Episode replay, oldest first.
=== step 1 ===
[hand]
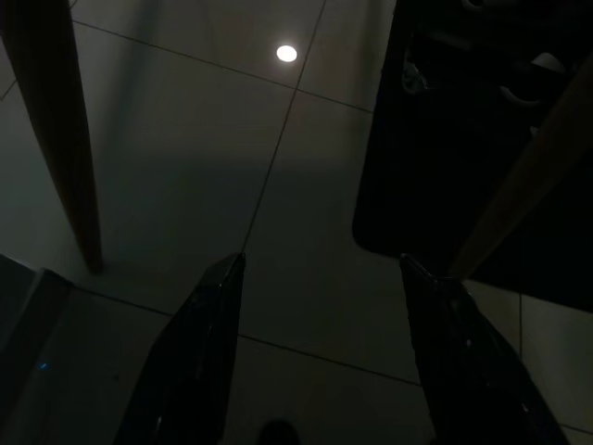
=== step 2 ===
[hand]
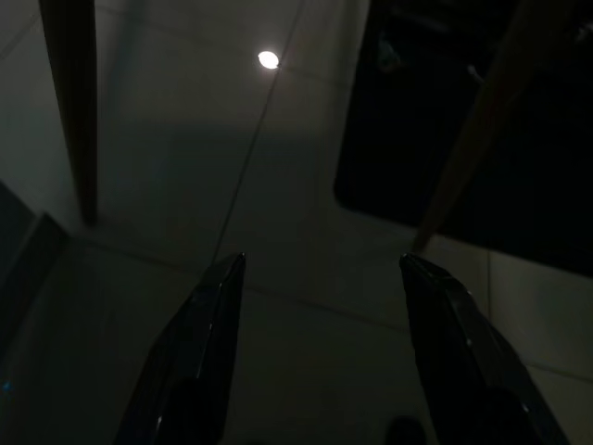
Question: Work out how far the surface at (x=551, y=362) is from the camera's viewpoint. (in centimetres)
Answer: Close to 83.4 centimetres.

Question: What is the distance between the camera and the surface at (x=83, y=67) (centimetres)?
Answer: Maybe 45.8 centimetres.

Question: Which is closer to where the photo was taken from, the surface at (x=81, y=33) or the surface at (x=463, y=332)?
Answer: The surface at (x=463, y=332) is nearer the lens.

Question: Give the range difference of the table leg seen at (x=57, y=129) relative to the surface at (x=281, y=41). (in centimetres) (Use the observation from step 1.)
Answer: Just about -65.0 centimetres.

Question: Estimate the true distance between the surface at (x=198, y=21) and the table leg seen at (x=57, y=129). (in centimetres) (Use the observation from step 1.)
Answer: I get 76.4 centimetres.

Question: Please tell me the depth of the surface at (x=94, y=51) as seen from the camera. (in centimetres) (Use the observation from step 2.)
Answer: About 45.5 centimetres from the camera.

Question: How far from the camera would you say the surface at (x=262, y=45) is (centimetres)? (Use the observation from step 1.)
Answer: I'd say 101.4 centimetres.

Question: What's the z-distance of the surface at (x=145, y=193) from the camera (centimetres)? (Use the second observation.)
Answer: Depth: 82.2 centimetres.

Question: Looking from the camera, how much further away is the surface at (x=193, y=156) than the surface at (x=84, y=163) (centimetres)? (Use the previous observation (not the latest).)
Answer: Roughly 42.0 centimetres farther from the camera.

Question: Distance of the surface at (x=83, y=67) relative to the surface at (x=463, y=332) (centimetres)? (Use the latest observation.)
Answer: I'd say 52.8 centimetres.

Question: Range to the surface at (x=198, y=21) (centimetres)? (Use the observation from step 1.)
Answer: 100.6 centimetres from the camera.

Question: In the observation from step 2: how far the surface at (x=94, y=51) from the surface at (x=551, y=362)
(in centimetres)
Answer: Roughly 103.3 centimetres in a straight line.

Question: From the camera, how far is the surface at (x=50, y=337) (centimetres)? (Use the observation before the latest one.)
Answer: I'd estimate 69.0 centimetres.

